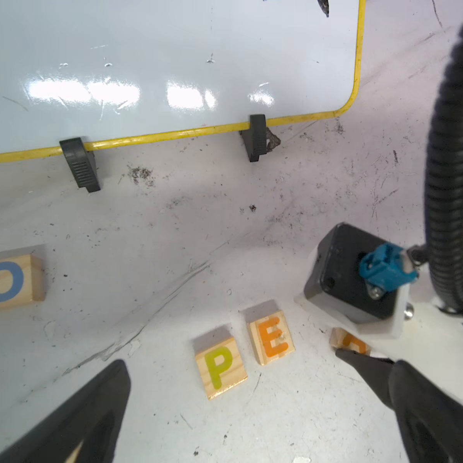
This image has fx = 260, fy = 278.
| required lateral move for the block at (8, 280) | left |
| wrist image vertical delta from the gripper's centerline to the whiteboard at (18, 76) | 9 centimetres up |
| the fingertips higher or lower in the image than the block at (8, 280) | lower |
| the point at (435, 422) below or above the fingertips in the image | below |
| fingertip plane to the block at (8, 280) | 7 centimetres |
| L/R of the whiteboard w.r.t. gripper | left |
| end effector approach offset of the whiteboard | 13 centimetres |
